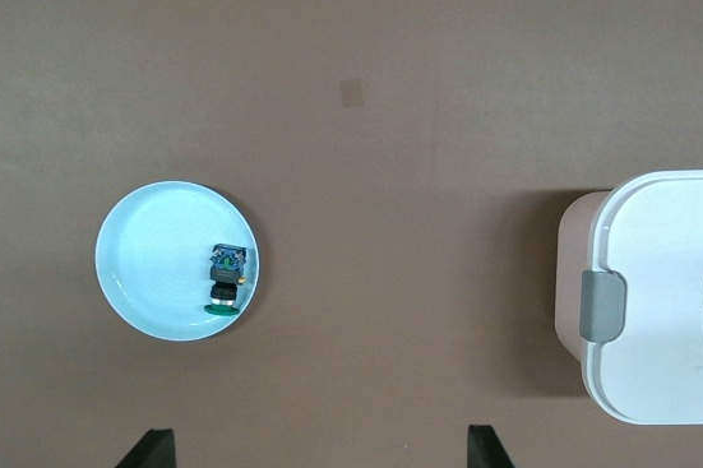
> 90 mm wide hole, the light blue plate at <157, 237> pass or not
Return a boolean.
False
